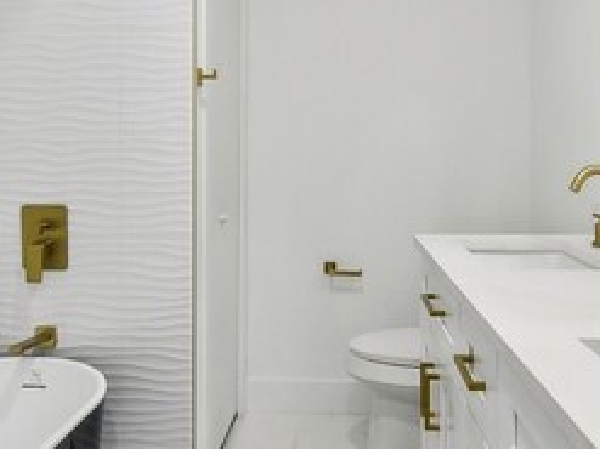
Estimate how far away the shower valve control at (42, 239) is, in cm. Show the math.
Opposite edges: (40, 203), (41, 283)
True span ≈ 22.5 cm
Span in pixels = √((41 − 40)² + (283 − 203)²) = 80 px
Focal length ≈ 650 px
Depth = focal length × true span / span in pixels = 650 × 22.5 / 80 = 182.8 cm
